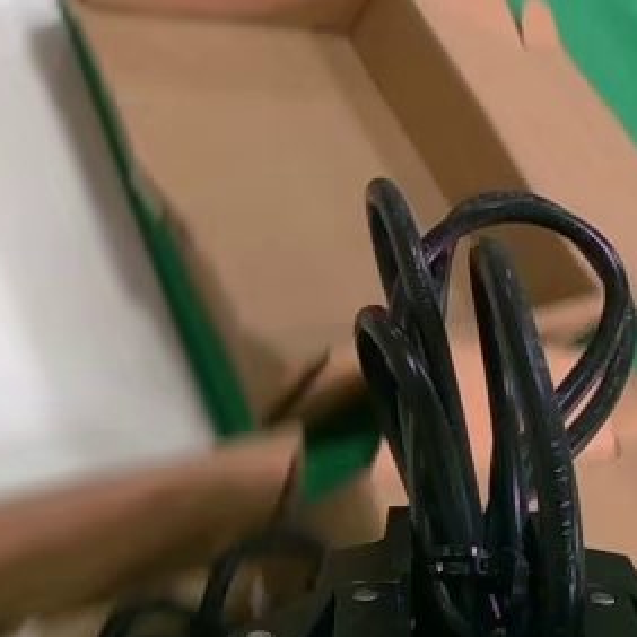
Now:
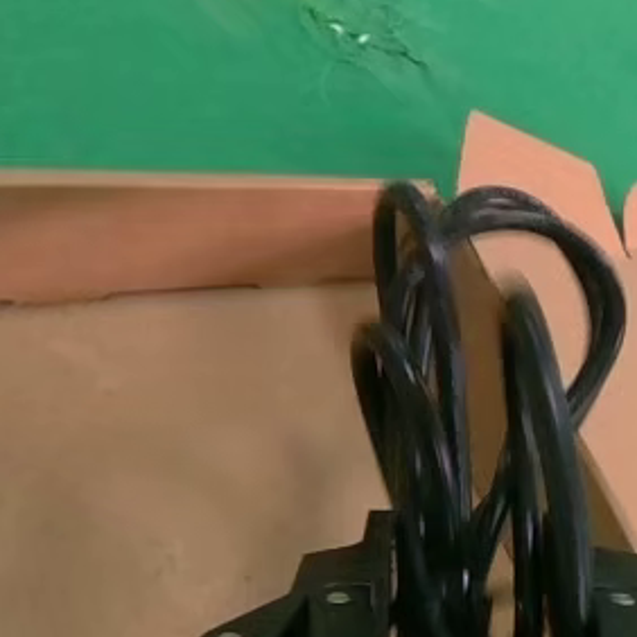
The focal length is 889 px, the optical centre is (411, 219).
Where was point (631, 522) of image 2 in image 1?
[510, 146]
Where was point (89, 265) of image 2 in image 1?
out of view
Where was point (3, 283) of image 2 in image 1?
out of view
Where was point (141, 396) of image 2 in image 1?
[211, 70]
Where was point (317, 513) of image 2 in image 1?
[319, 143]
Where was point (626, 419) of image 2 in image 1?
[516, 123]
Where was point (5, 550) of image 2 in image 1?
[150, 126]
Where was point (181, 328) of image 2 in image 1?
[229, 40]
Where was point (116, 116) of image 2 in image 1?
out of view
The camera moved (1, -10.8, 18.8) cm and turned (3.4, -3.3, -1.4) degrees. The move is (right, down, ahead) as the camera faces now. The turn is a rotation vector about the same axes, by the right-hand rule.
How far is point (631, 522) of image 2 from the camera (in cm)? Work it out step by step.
Same point in image 1: (510, 146)
Lens distortion: small
Corrected for the turn = (510, 146) rotated by (-3.4, 3.3, 1.4) degrees = (563, 202)
Disparity in y = 202 − 522 = -320 px
Pixels from centre = 202 − 219 = -17 px
Depth = (focal length × move down − pixels from centre × move ahead) ÷ disparity = (889 × (-10.8) − (-17) × 18.8) ÷ (-320) = (-9601.2 − (-319.6)) ÷ (-320) = -9281.6 ÷ (-320) = 29.0 cm
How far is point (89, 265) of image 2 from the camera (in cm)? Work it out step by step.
Same point in image 1: out of view, so can't triangulate
Estimated depth ≈ 27.7 cm
